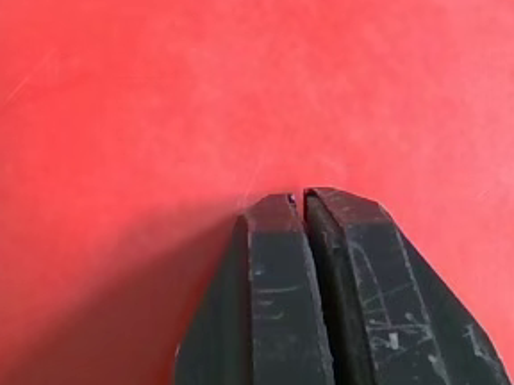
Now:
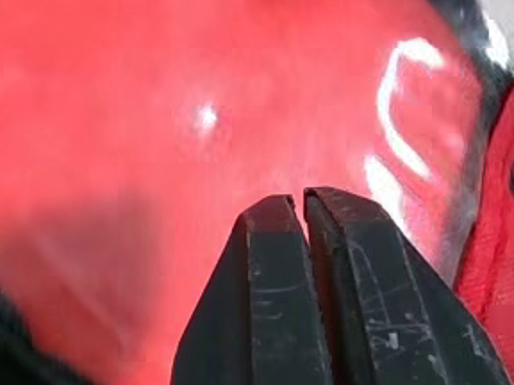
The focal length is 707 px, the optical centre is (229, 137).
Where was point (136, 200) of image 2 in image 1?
hidden
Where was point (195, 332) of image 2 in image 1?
on the gripper
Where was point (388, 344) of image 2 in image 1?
on the gripper
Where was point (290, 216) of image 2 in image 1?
on the gripper
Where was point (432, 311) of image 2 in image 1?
on the gripper
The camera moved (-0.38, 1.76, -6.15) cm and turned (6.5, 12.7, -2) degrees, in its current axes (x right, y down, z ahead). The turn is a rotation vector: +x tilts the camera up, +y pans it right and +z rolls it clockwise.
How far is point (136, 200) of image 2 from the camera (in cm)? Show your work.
Same point in image 1: hidden, so can't triangulate
Depth by eye ~ 14.4 cm
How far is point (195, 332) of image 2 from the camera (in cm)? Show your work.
Same point in image 1: it moves with the camera, so can't triangulate
Depth by eye ~ 6.8 cm
